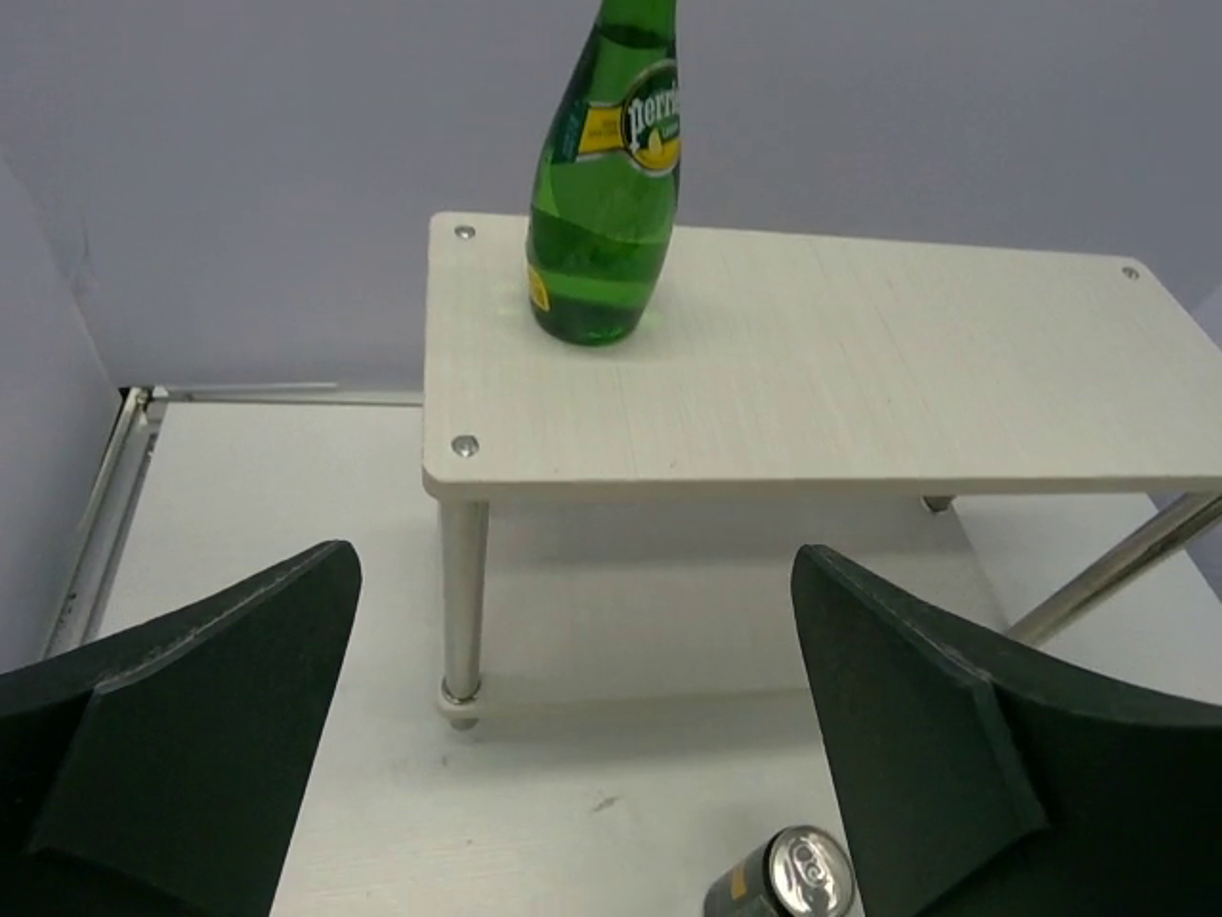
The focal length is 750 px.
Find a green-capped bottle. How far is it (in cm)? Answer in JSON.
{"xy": [604, 199], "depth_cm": 31.0}
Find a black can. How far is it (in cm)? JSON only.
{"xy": [799, 874], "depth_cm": 43.1}
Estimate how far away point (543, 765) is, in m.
0.591
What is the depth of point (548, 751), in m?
0.598
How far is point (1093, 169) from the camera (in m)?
0.676
